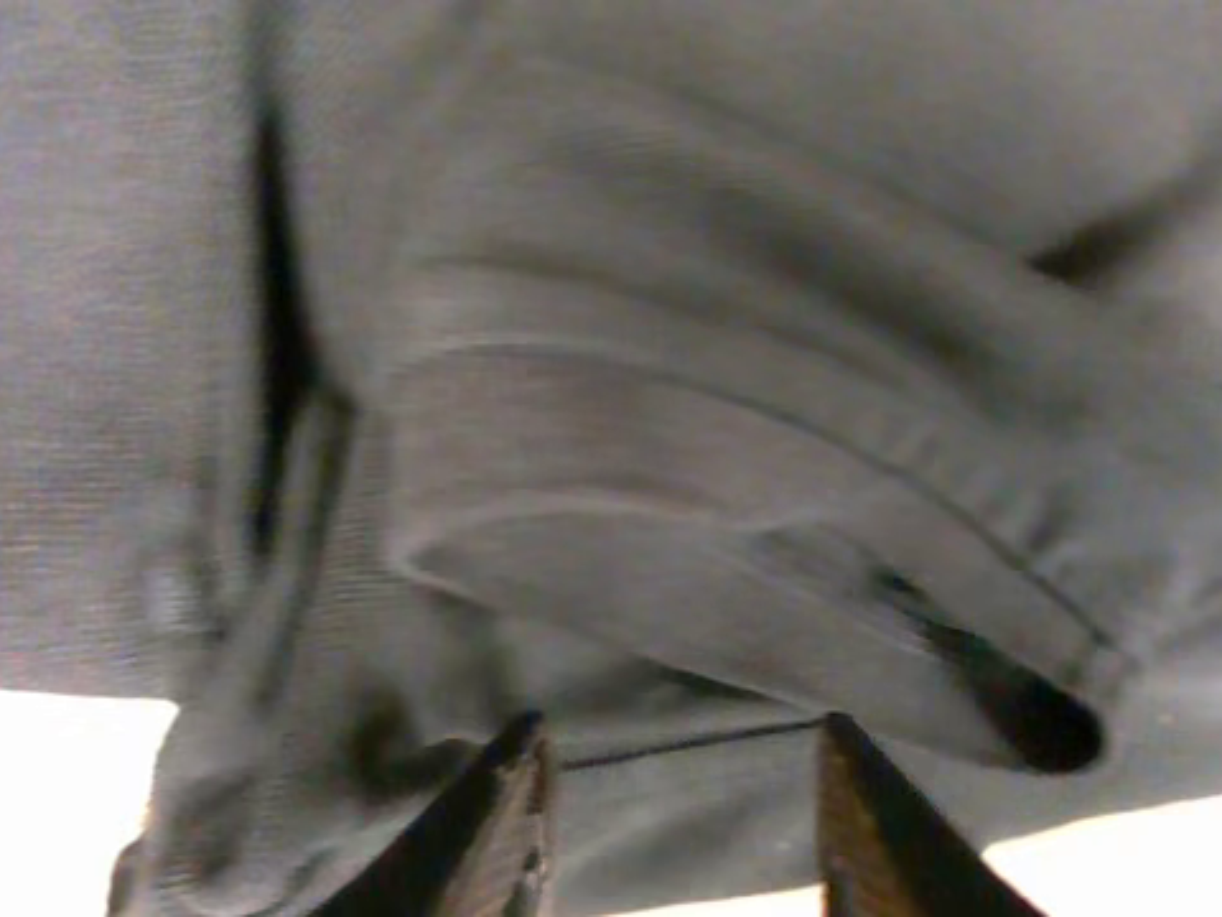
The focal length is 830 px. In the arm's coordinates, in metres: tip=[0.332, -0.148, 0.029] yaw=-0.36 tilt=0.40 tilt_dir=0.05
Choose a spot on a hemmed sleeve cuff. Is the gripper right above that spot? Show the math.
Hemmed sleeve cuff: pixel (996, 587)
Where the gripper would land: (589, 595)
Offset right in the picture ≈ 0.085 m
Offset up in the picture ≈ -0.014 m
Picture right, in the arm's axes = (cos(yaw), sin(yaw)) = (cos(-0.36), sin(-0.36)) = (0.936, -0.352)
Picture up, in the arm's axes = (-sin(yaw), cos(yaw)) = (0.352, 0.936)
Move = offset right · picture right + offset up · picture up = 0.085 · (0.936, -0.352) + (-0.014) · (0.352, 0.936) = (0.075, -0.043) m
New position = tip + move = (0.332, -0.148) + (0.075, -0.043) = (0.407, -0.191) m
Distance to move = √(0.075² + (-0.043)²) = 0.086 m
Lined up (within 0.02 m)? 0.086 ≥ 0.02, so no
